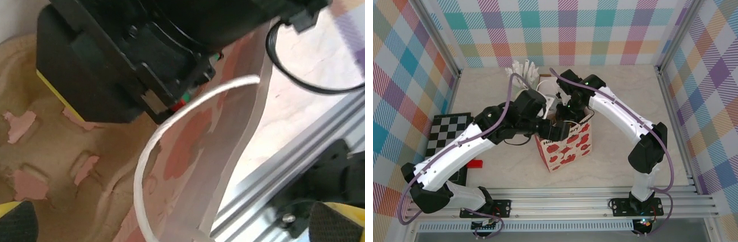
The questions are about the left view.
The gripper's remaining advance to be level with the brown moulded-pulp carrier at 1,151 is 65 mm.
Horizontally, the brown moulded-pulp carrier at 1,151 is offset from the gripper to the left.
